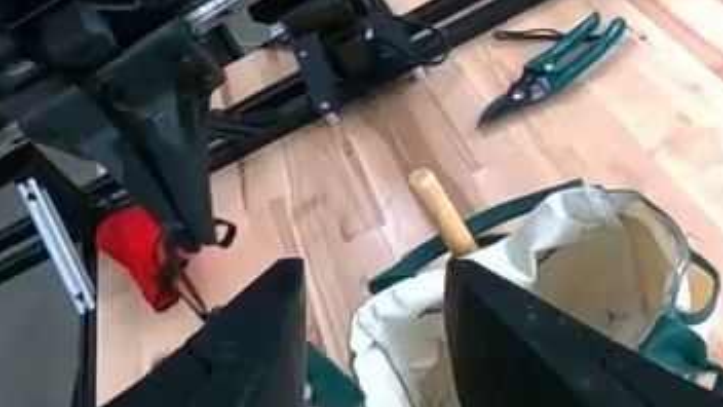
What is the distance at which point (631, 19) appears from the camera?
65.6cm

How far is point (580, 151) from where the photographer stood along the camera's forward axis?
23.14 inches

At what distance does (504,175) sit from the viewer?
0.60m

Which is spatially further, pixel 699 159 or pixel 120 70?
pixel 699 159

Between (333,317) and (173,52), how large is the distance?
37.0cm

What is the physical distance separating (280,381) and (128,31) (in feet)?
0.70

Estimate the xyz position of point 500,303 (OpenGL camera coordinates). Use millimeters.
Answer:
(18, -13, -89)

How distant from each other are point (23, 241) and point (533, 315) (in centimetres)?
83.7

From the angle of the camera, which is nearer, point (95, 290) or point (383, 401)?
point (383, 401)

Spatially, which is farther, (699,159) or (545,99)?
(545,99)

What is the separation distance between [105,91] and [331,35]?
0.46 metres

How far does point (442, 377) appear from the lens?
0.47m

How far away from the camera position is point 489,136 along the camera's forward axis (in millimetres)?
636

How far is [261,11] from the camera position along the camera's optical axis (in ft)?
0.92

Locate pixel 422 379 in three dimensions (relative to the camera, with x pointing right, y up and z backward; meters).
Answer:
(0.040, -0.117, -0.454)

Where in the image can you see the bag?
(555, 292)

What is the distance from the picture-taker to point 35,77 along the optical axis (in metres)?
0.25

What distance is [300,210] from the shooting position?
669mm
